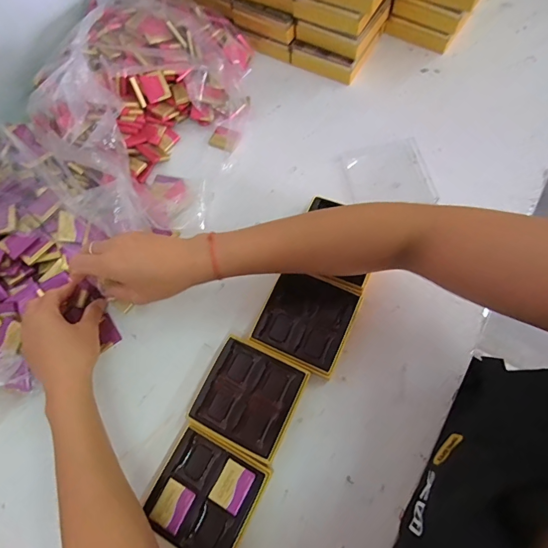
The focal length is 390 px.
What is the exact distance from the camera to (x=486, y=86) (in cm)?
58.0

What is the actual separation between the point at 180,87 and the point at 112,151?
0.193 meters

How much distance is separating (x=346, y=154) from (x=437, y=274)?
0.822ft

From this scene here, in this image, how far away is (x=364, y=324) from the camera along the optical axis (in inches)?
17.83

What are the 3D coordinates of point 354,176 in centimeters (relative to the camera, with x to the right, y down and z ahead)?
(10.9, -13.1, 52.7)

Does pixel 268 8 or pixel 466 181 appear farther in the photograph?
pixel 268 8

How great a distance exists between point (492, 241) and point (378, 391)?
0.199 m

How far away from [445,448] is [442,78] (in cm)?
51.5

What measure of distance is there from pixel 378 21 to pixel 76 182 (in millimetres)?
496

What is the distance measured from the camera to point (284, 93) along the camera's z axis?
58.5cm

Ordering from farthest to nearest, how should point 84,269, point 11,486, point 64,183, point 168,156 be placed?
point 168,156, point 64,183, point 11,486, point 84,269

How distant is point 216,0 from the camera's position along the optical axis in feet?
1.998

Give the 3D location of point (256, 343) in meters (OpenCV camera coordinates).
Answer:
(-0.019, 0.076, 0.428)

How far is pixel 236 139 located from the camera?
55.7 cm

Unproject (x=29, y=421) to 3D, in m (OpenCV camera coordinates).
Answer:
(-0.290, 0.174, 0.464)

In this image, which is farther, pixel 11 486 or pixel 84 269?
pixel 11 486

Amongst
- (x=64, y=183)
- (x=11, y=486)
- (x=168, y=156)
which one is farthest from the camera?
(x=168, y=156)

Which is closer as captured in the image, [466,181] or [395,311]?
[395,311]

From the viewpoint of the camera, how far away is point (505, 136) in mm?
534

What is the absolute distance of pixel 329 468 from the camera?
40.2 cm

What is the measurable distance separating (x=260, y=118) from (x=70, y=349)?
38.7 centimetres

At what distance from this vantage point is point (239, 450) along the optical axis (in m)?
0.387

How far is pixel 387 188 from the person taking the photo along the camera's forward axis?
1.711 feet
